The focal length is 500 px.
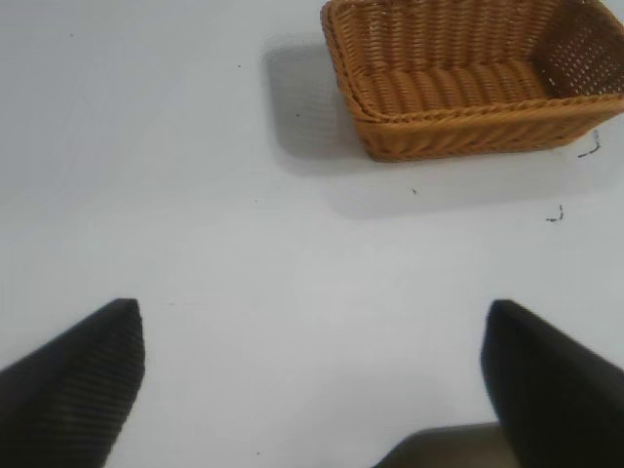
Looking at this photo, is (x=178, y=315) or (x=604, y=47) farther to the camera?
(x=604, y=47)

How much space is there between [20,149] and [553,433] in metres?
0.47

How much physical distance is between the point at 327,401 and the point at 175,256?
6.15 inches

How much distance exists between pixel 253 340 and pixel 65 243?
16.9 cm

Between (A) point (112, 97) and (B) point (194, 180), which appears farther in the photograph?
(A) point (112, 97)

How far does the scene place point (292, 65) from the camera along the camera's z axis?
51.8 cm

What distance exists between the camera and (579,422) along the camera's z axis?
8.5 centimetres

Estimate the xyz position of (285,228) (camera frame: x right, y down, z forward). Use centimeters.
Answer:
(-2.6, 0.6, 40.0)

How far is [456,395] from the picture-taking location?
32.6 centimetres

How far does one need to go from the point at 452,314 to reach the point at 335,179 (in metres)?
0.15

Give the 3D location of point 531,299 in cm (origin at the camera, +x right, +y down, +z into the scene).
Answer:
(15.5, 5.7, 36.8)

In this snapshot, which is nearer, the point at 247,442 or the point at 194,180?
the point at 247,442

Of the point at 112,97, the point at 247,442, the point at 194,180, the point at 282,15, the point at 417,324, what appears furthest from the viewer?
the point at 282,15

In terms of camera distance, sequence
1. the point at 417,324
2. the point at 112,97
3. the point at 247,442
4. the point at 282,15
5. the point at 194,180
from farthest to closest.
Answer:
the point at 282,15 → the point at 112,97 → the point at 194,180 → the point at 417,324 → the point at 247,442

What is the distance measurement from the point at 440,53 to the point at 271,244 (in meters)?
0.27

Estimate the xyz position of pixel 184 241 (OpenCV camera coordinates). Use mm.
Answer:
(-104, 16, 392)

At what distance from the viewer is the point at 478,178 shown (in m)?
0.43

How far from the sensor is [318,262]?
38.1 centimetres

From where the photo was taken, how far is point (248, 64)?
517mm

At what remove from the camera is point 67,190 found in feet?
1.37

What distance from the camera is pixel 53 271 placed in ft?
1.23

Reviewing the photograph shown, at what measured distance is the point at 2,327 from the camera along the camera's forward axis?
349mm

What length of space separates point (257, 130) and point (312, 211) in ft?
0.35
